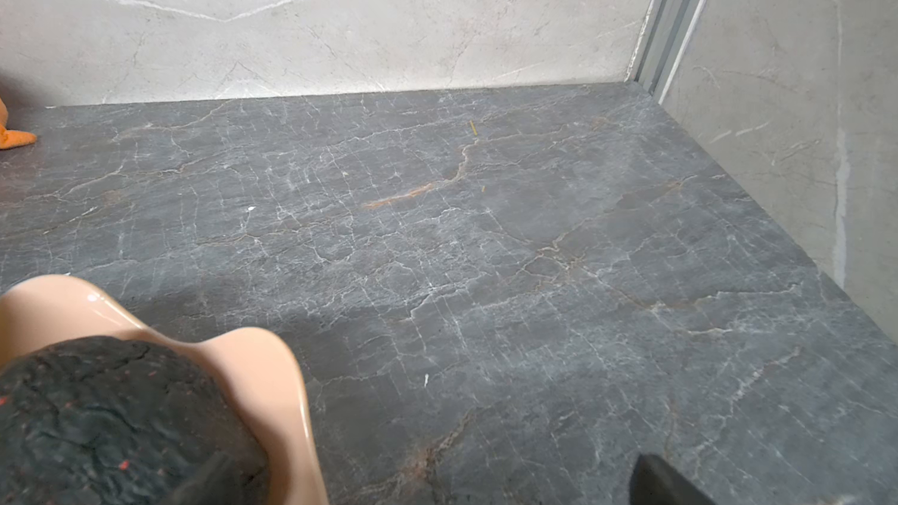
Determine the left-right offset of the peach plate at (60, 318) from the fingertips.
Something like 144 millimeters to the left.
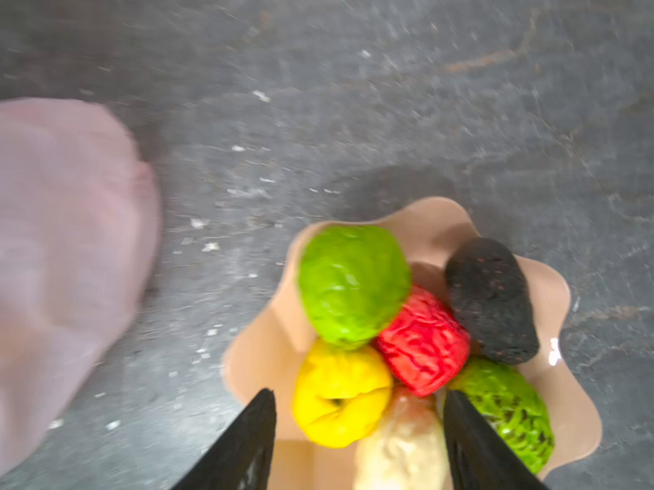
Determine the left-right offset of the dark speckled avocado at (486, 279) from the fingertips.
Something like 74 millimeters to the right.
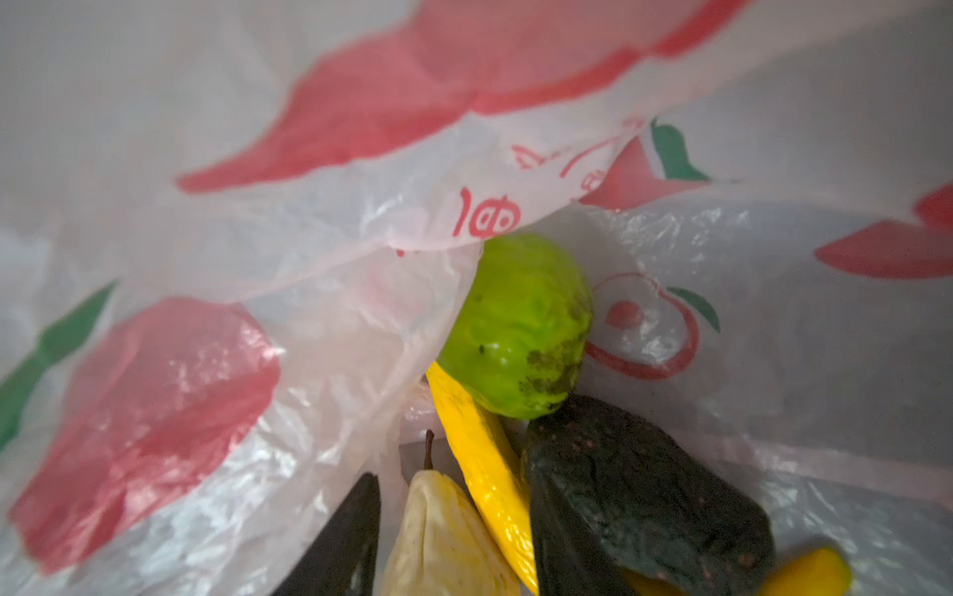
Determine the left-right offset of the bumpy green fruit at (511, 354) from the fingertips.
Something like 17 millimeters to the right.
